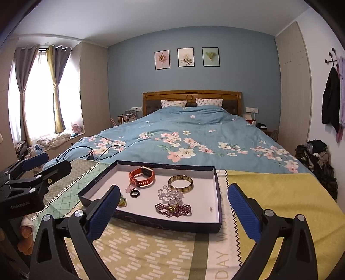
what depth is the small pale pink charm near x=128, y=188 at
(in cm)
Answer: 29.9 centimeters
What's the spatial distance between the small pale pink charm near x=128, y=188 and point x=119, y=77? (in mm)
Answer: 2887 millimeters
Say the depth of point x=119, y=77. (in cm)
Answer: 240.6 centimeters
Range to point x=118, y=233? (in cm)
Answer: 18.6 centimeters
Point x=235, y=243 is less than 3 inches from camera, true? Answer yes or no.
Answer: no
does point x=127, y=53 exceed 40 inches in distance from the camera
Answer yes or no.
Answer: yes
